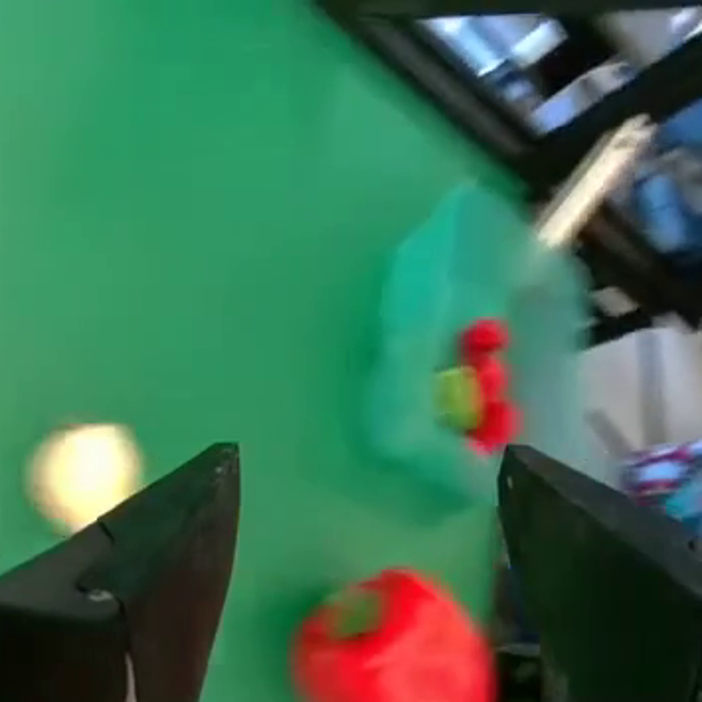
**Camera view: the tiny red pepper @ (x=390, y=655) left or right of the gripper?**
Right

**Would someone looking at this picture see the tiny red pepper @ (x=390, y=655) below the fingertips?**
Yes

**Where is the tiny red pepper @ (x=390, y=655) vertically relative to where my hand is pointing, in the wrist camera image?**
Down 15.8 cm

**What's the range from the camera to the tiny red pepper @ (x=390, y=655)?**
~27.6 cm

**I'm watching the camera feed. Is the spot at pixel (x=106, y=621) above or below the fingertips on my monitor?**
Below

